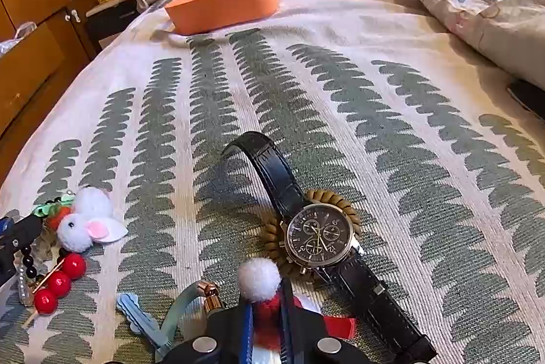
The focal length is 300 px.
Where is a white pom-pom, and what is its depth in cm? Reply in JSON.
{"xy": [257, 276], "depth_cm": 10.7}
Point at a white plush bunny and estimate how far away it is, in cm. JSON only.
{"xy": [89, 223], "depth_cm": 19.8}
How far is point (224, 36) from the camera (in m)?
0.37
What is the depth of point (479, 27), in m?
0.25
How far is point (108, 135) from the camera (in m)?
0.30
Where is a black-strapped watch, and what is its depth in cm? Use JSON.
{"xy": [322, 243], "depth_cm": 15.6}
